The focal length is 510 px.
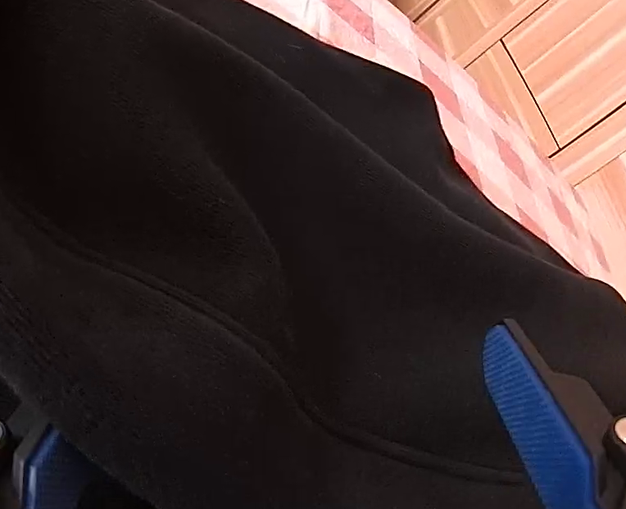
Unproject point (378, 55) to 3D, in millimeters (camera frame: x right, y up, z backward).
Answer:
(52, 157, -376)

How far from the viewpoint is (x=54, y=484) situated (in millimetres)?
68

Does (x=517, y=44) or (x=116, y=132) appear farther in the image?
(x=517, y=44)

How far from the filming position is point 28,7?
0.106 m

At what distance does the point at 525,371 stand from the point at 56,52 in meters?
0.131

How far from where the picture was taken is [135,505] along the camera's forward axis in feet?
0.324

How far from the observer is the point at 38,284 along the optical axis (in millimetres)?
81

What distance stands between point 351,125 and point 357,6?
229 mm

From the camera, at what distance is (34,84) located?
10.5cm

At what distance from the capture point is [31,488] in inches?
2.39

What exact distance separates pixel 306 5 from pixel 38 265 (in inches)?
12.25

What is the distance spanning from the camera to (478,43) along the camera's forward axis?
108.4 cm

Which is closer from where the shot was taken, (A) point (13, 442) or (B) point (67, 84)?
(A) point (13, 442)

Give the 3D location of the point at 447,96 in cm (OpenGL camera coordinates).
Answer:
(12.7, 14.6, -44.4)

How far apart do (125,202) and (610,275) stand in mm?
650

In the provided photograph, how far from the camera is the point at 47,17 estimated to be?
0.355 feet

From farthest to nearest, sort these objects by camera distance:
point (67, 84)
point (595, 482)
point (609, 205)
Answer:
point (609, 205)
point (67, 84)
point (595, 482)

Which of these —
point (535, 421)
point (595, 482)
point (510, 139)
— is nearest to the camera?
point (595, 482)

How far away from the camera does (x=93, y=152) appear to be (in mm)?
110

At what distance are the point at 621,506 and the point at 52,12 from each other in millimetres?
158

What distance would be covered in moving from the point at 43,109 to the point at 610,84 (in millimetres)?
871

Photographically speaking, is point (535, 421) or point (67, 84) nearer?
point (535, 421)

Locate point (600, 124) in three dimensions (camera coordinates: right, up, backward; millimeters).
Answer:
(469, 200, -706)
